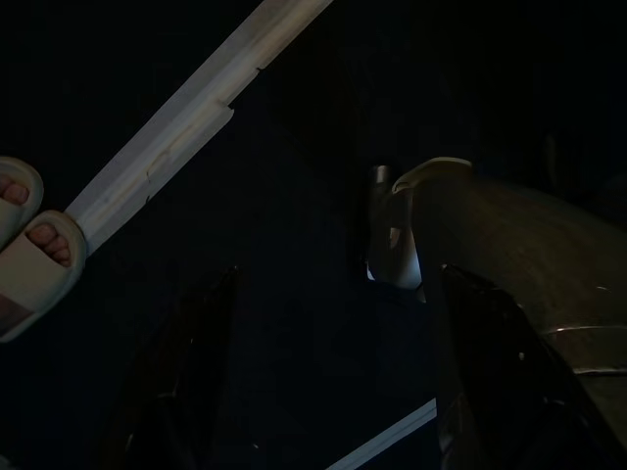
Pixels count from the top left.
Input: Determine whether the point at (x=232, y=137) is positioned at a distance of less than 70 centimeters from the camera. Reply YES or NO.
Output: YES
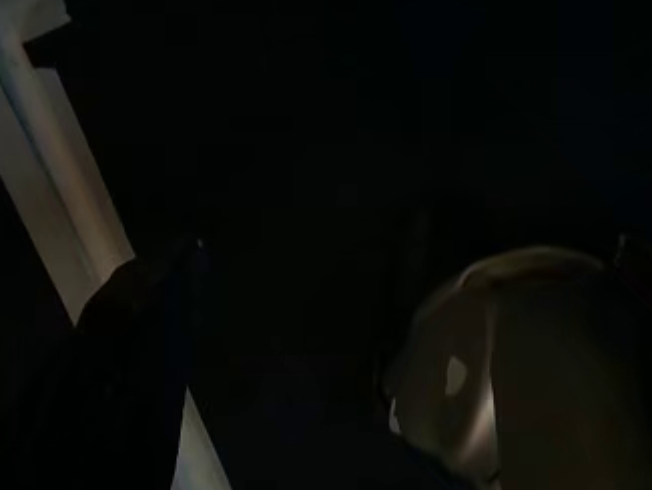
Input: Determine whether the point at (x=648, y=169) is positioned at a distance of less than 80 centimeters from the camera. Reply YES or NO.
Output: YES
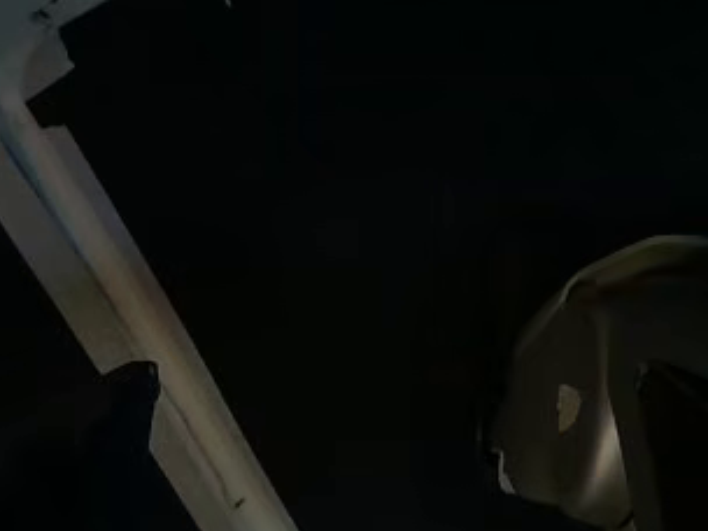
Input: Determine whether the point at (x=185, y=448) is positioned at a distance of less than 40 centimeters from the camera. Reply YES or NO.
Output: NO
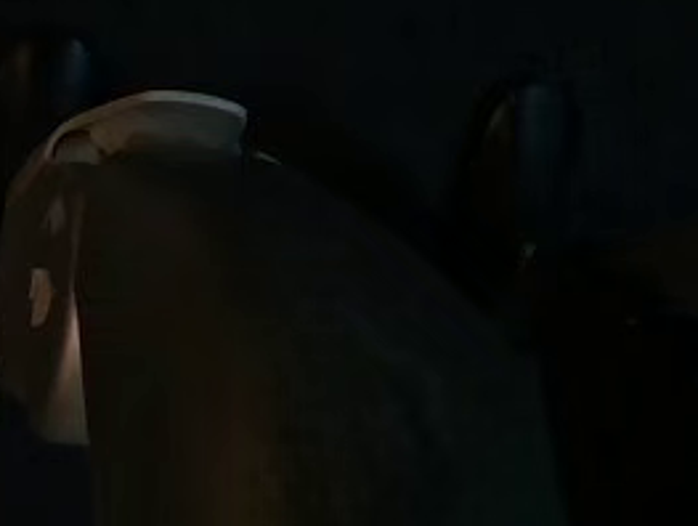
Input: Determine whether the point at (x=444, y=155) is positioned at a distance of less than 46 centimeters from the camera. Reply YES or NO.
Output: NO
